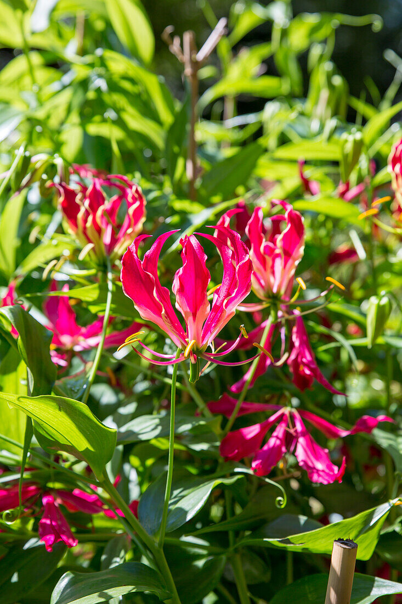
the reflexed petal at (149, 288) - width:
2.4 centimetres
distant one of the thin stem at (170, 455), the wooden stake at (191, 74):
the wooden stake
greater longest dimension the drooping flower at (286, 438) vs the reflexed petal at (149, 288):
the drooping flower
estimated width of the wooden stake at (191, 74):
1.1 centimetres
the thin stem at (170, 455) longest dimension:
12.7 centimetres
